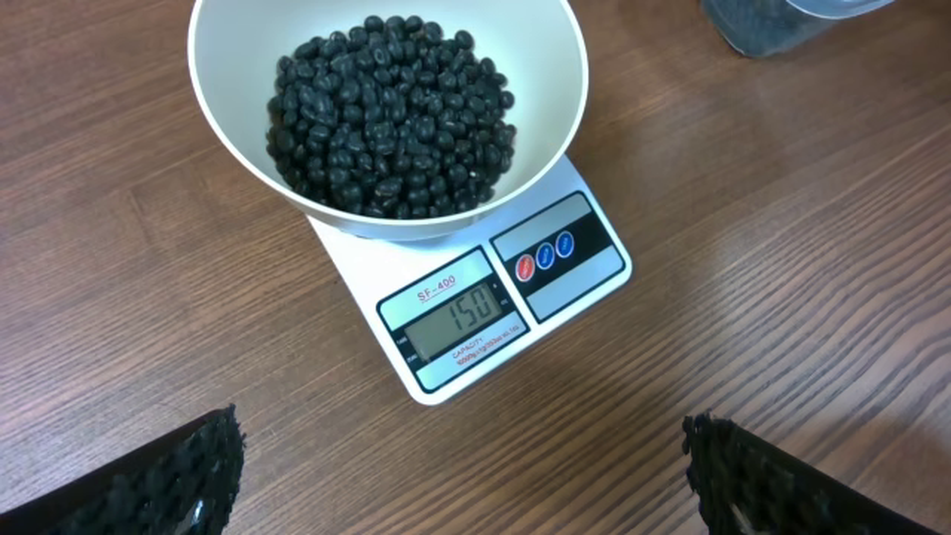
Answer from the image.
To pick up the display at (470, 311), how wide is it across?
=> 20 mm, roughly.
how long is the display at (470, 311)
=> It comes to about 51 mm.
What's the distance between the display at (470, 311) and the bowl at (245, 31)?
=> Roughly 174 mm.
